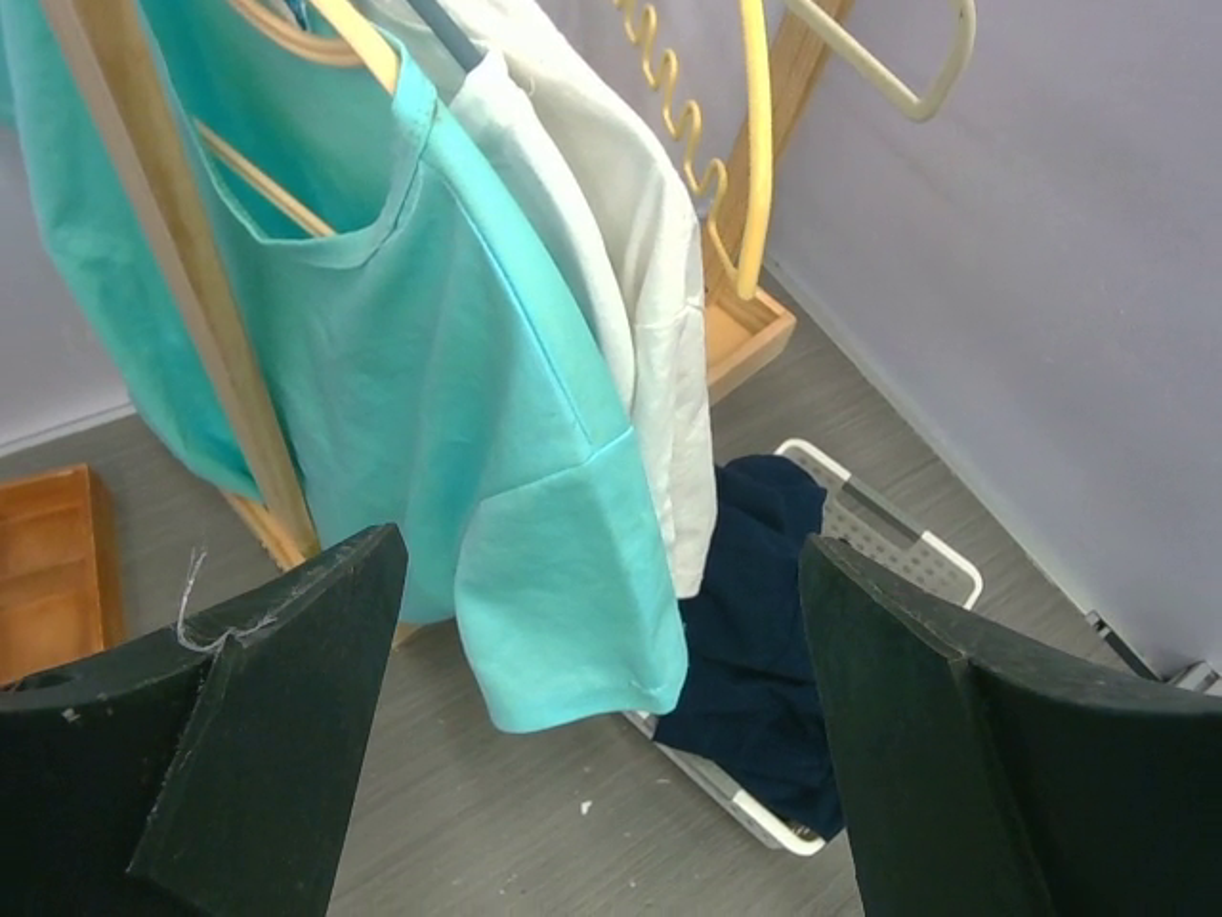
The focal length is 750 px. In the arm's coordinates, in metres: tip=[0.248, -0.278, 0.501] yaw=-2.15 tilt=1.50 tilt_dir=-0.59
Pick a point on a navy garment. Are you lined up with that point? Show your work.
Navy garment: pixel (749, 711)
Going straight down, the gripper lands at: (511, 867)
Gap right in the image ~ 0.147 m
Gap up in the image ~ 0.081 m
Image right, in the arm's axes = (cos(yaw), sin(yaw)) = (cos(-2.15), sin(-2.15)) = (-0.547, -0.837)
Image up, in the arm's axes = (-sin(yaw), cos(yaw)) = (0.837, -0.547)
Move = gap right * image right + gap up * image up = 0.147 * (-0.547, -0.837) + 0.081 * (0.837, -0.547) = (-0.013, -0.167) m
New position = tip + move = (0.248, -0.278) + (-0.013, -0.167) = (0.235, -0.445) m
Distance to move = sqrt((-0.013)**2 + (-0.167)**2) = 0.168 m
Lined up (within 0.02 m)? 0.168 >= 0.02, so no
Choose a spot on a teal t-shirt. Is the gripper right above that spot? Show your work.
Teal t-shirt: pixel (440, 381)
Going straight down, the gripper lands at: (511, 867)
Gap right in the image ~ -0.055 m
Gap up in the image ~ 0.135 m
Image right, in the arm's axes = (cos(yaw), sin(yaw)) = (cos(-2.15), sin(-2.15)) = (-0.547, -0.837)
Image up, in the arm's axes = (-sin(yaw), cos(yaw)) = (0.837, -0.547)
Move = gap right * image right + gap up * image up = -0.055 * (-0.547, -0.837) + 0.135 * (0.837, -0.547) = (0.143, -0.028) m
New position = tip + move = (0.248, -0.278) + (0.143, -0.028) = (0.391, -0.306) m
Distance to move = sqrt(0.143**2 + (-0.028)**2) = 0.146 m
Lined up (within 0.02 m)? 0.146 >= 0.02, so no
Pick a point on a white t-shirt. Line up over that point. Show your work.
White t-shirt: pixel (634, 191)
Going straight down, the gripper lands at: (511, 867)
Gap right in the image ~ 0.015 m
Gap up in the image ~ 0.170 m
Image right, in the arm's axes = (cos(yaw), sin(yaw)) = (cos(-2.15), sin(-2.15)) = (-0.547, -0.837)
Image up, in the arm's axes = (-sin(yaw), cos(yaw)) = (0.837, -0.547)
Move = gap right * image right + gap up * image up = 0.015 * (-0.547, -0.837) + 0.170 * (0.837, -0.547) = (0.134, -0.106) m
New position = tip + move = (0.248, -0.278) + (0.134, -0.106) = (0.382, -0.384) m
Distance to move = sqrt(0.134**2 + (-0.106)**2) = 0.171 m
Already lined up (within 0.02 m)? 0.171 >= 0.02, so no
